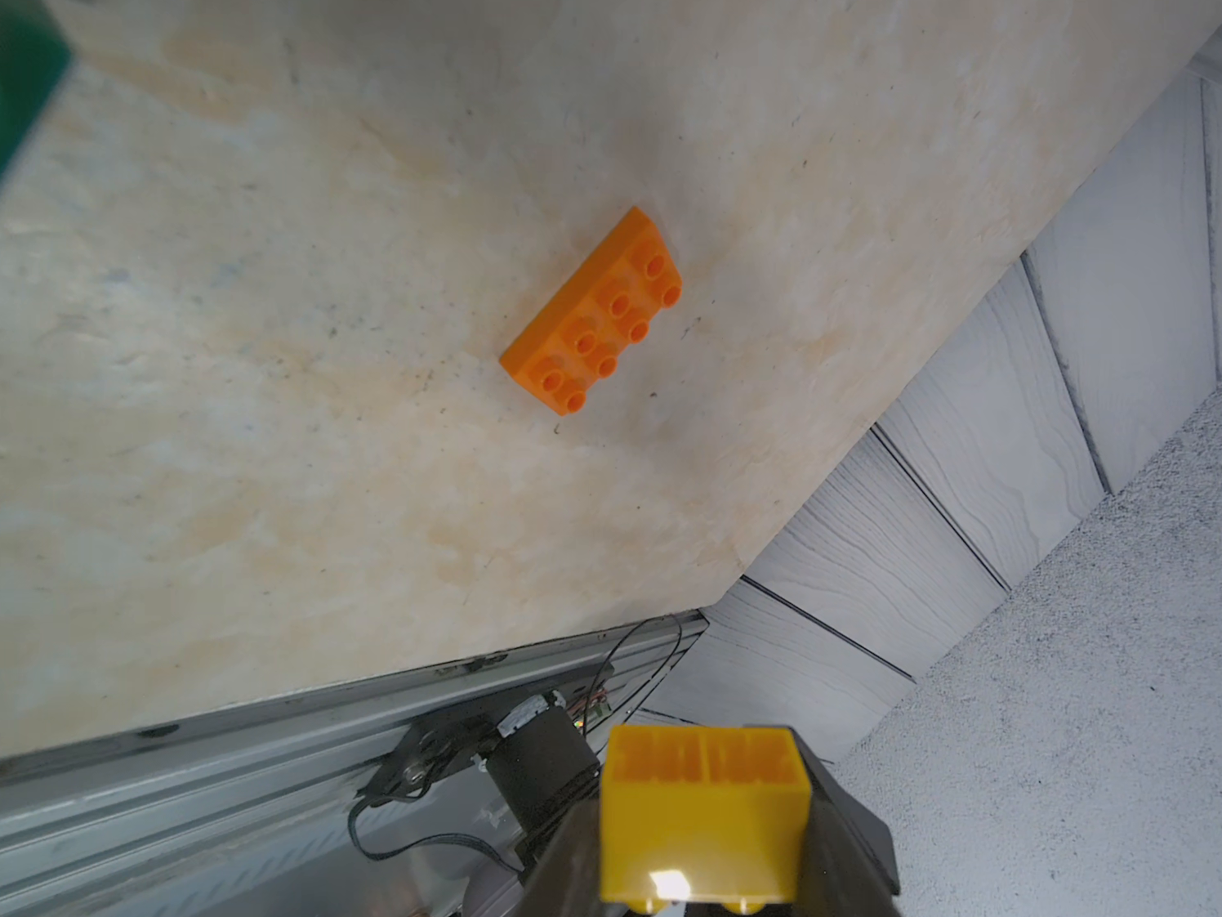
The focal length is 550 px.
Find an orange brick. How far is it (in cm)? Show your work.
Position in the image: (626, 282)
Edge pixels: (531, 392), (664, 243)
Size in the image = sqrt((664 - 531)^2 + (392 - 243)^2) = 200 px
True size ≈ 6.1 cm
Distance = focal length * true size / size in the image = 550 * 6.1 / 200 = 16.8 cm
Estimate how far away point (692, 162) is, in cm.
17.6
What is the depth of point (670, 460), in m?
0.318
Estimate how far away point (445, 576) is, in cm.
24.0
